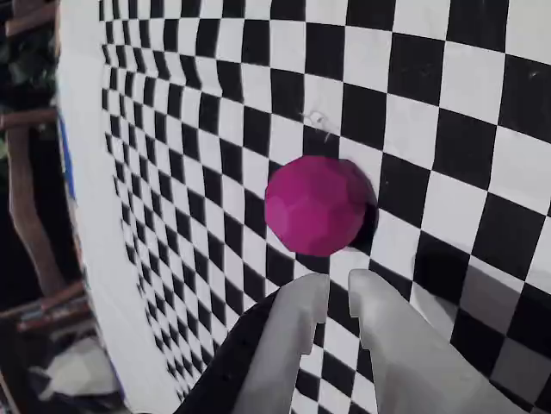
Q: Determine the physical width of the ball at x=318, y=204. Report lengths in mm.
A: Approx. 39 millimeters
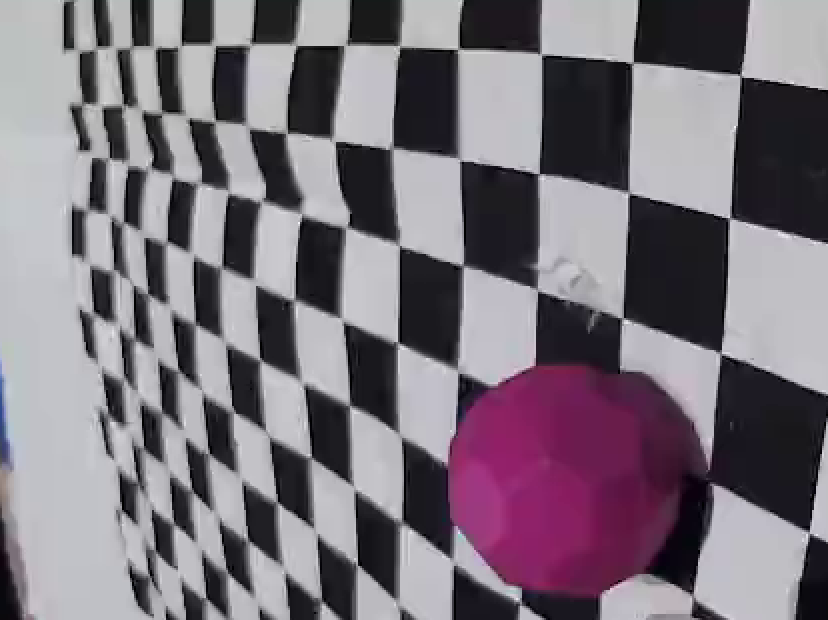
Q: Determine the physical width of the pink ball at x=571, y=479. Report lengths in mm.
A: Approx. 39 millimeters
